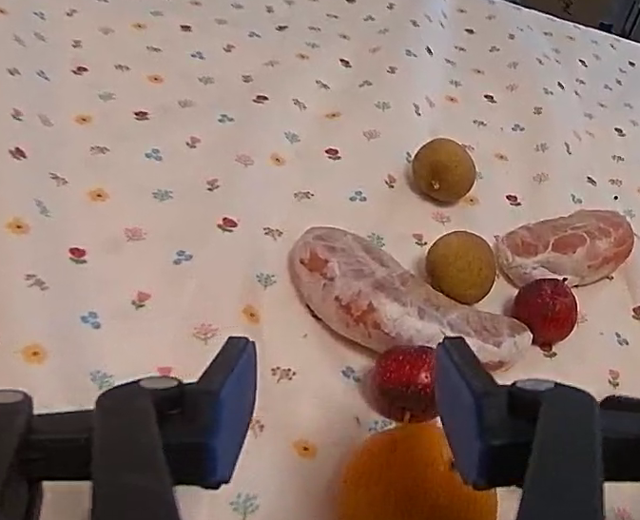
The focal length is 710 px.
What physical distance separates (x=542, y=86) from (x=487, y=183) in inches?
4.35

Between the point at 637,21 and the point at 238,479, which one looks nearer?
the point at 238,479

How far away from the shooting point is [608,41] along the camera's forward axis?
49.4 centimetres

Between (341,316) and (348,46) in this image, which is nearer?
(341,316)

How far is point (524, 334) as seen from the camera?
0.784 feet

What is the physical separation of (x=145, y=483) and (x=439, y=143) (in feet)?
0.787

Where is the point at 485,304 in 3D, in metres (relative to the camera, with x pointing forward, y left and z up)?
(0.264, -0.062, -0.018)

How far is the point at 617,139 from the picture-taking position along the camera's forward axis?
380mm

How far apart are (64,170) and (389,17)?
0.236 m

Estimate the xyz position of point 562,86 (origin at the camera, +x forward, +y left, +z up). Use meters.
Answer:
(0.400, -0.146, 0.102)

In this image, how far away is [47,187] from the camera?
0.825 ft

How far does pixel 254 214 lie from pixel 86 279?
0.230 feet

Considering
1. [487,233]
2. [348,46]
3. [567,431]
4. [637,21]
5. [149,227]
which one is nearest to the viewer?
[567,431]

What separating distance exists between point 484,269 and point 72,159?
164mm

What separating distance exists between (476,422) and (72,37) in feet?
0.973

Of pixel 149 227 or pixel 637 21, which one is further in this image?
pixel 637 21

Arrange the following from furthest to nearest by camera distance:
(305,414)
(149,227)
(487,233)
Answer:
(487,233) → (149,227) → (305,414)

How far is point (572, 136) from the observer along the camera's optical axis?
14.29 inches

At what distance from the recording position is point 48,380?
18.9cm

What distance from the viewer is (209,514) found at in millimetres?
182

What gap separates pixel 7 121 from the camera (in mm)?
252

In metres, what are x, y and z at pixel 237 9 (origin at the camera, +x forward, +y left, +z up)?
(0.389, 0.049, 0.143)

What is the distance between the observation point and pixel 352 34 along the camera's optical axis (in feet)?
1.291
